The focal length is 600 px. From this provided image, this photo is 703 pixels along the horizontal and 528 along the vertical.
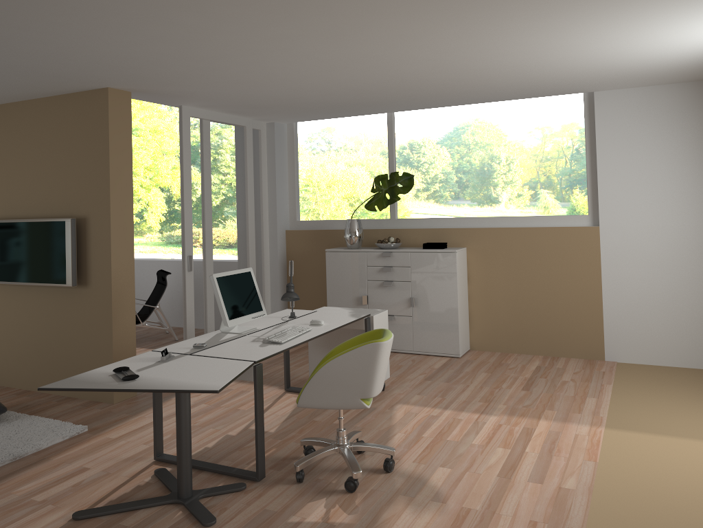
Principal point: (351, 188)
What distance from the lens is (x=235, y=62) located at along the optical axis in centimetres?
434

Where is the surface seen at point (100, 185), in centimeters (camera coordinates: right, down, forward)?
(-211, -3, 508)

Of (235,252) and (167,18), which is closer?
(167,18)

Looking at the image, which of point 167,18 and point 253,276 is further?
point 253,276

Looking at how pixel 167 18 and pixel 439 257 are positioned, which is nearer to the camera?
pixel 167 18

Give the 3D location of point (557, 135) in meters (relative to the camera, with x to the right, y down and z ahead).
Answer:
(2.11, -0.55, 6.20)

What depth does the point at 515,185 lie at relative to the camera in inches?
251

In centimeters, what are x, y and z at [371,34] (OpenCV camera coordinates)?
(13, -96, 373)

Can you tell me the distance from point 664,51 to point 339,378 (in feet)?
10.8

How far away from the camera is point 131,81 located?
16.0 feet

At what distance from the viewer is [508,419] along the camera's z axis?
4.36m

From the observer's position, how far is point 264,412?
4.68 metres

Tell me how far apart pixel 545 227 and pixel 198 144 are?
3650 mm

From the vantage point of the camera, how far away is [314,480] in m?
3.47

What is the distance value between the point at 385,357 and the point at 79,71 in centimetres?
303

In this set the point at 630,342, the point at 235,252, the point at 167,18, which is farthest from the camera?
the point at 235,252

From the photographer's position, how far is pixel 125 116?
206 inches

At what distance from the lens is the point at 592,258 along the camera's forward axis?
594cm

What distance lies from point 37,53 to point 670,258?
18.1 ft

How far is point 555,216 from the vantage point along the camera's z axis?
243 inches

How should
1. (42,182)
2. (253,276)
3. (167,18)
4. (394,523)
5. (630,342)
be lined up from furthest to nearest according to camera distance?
(630,342) → (42,182) → (253,276) → (167,18) → (394,523)

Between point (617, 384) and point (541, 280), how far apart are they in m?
1.30

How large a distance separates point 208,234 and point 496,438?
3.58m
